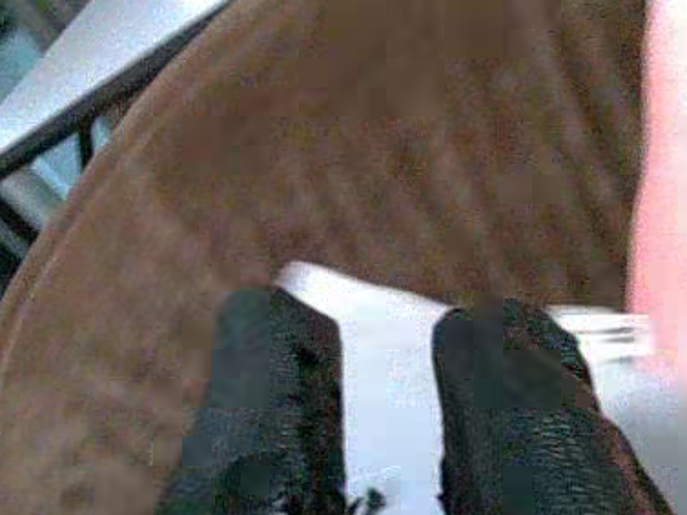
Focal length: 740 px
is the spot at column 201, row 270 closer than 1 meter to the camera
yes
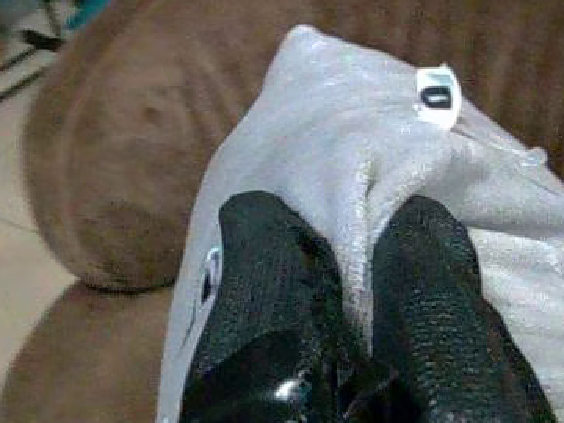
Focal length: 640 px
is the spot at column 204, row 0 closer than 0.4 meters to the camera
no
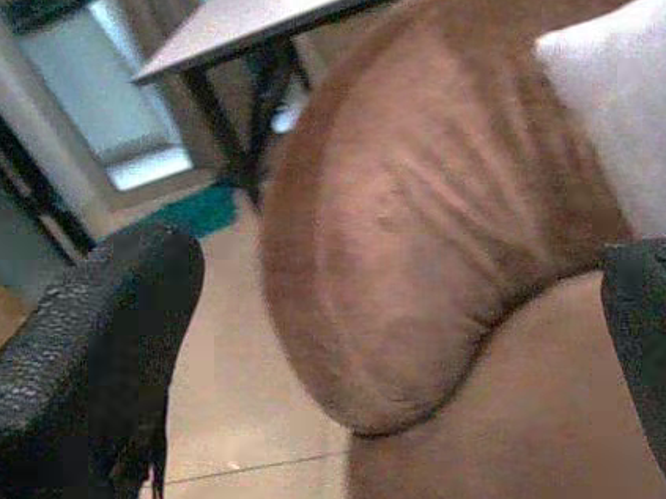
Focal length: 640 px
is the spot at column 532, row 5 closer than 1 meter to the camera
yes
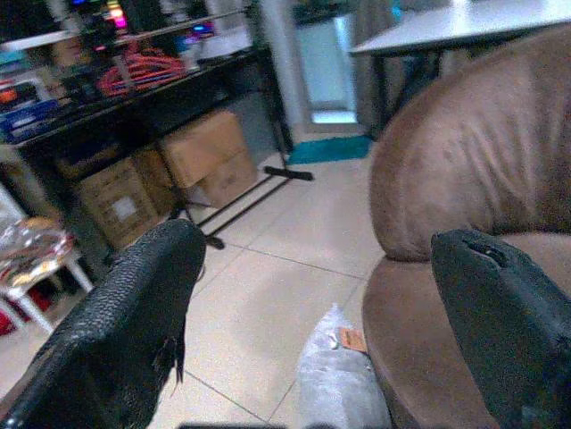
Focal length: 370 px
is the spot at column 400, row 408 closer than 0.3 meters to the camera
no
